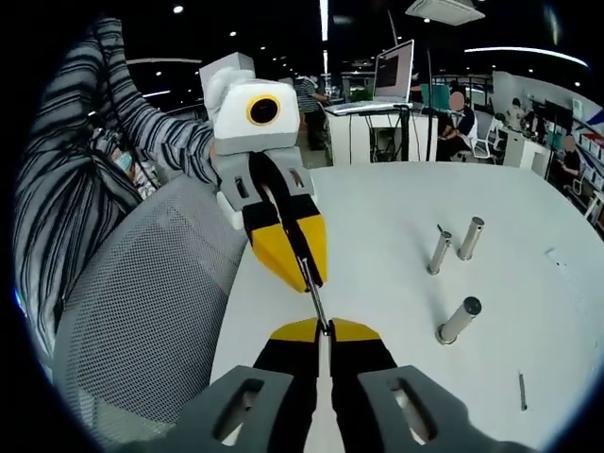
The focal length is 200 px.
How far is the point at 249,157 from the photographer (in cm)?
16.2

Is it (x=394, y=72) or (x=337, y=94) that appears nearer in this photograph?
(x=394, y=72)

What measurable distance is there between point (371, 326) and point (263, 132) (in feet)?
0.70

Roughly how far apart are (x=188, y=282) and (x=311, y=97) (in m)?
4.02

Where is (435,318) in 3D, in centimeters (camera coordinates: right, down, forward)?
(13.3, 9.7, 17.6)

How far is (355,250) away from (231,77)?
0.26 metres

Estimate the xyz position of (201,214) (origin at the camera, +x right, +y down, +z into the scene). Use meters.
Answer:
(-0.175, -0.025, 0.274)

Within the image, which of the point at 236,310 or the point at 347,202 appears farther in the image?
the point at 347,202

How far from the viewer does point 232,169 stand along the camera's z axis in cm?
14.7

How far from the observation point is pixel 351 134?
5.930ft

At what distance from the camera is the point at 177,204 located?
0.800 feet

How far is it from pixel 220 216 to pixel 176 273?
0.420ft

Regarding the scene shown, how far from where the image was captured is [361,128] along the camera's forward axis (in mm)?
1755

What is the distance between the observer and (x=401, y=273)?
235 millimetres

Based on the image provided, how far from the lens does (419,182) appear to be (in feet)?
1.39

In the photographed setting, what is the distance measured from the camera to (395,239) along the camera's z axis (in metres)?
0.29

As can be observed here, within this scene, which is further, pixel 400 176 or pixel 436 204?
pixel 400 176

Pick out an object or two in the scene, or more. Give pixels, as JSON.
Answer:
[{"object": "cotter pin", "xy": [314, 291]}]
